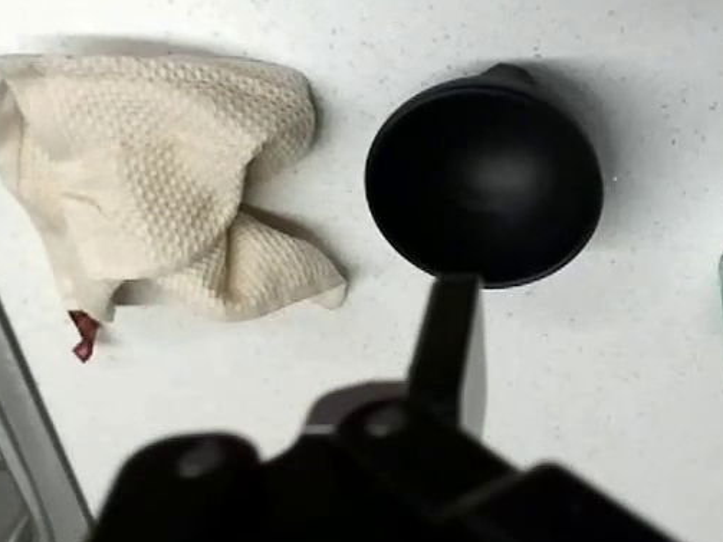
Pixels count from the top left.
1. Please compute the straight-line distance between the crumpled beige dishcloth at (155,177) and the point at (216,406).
approx. 0.22 m
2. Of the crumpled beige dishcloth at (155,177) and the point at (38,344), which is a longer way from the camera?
the point at (38,344)
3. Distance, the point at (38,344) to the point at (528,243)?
approx. 0.35 m
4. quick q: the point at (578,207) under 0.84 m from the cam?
yes
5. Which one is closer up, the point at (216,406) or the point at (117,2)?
the point at (117,2)
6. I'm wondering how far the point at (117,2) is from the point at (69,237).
approx. 0.13 m
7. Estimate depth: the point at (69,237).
approx. 0.61 m
